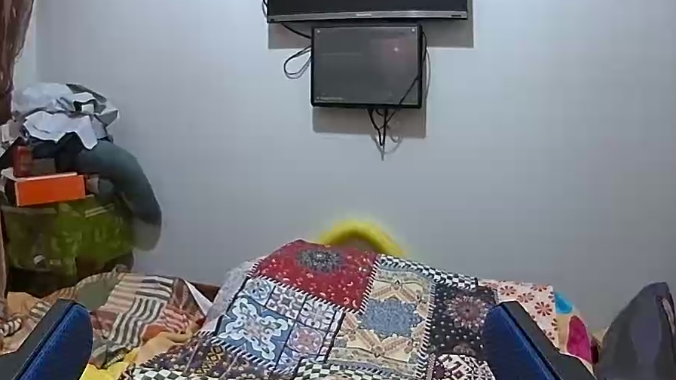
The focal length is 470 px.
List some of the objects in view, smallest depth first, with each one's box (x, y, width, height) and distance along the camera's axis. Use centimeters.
- small black monitor: [310, 24, 114, 85]; 155.7 cm
- orange box: [12, 173, 75, 34]; 160.9 cm

